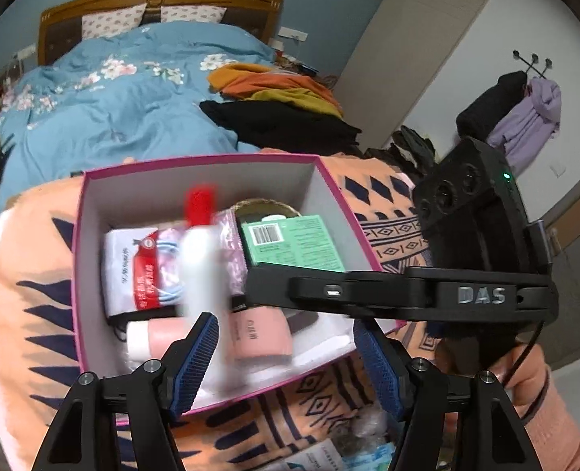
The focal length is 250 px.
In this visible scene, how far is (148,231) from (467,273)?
290 millimetres

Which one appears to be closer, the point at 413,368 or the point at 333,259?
the point at 413,368

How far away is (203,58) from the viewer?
0.909 m

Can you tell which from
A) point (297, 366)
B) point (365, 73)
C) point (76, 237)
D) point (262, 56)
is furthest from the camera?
point (365, 73)

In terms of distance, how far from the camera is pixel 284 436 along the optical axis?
0.693ft

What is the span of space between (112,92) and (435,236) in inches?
34.30

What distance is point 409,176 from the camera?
1484 millimetres

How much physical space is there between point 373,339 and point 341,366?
0.227 metres

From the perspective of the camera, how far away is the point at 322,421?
0.763 feet

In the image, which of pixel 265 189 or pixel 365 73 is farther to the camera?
pixel 365 73

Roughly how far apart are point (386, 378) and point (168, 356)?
7.9 centimetres

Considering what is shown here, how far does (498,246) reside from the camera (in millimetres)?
99

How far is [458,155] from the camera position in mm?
115

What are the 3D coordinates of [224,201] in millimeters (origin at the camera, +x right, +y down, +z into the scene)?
(-87, -46, 319)

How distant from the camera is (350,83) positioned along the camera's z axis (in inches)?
76.62

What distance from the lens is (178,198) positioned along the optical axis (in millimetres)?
281

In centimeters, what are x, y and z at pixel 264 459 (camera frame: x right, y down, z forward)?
(-2.6, 22.8, 17.6)

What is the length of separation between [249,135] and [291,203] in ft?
1.340

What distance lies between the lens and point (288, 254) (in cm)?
28.1

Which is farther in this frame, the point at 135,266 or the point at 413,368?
the point at 135,266

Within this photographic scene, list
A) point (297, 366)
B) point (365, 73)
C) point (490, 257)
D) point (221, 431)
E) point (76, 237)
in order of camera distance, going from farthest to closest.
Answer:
point (365, 73)
point (297, 366)
point (221, 431)
point (76, 237)
point (490, 257)

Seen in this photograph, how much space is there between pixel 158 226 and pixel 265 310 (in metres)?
0.173

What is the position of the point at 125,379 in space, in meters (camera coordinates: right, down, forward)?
(-0.057, 0.048, 0.061)
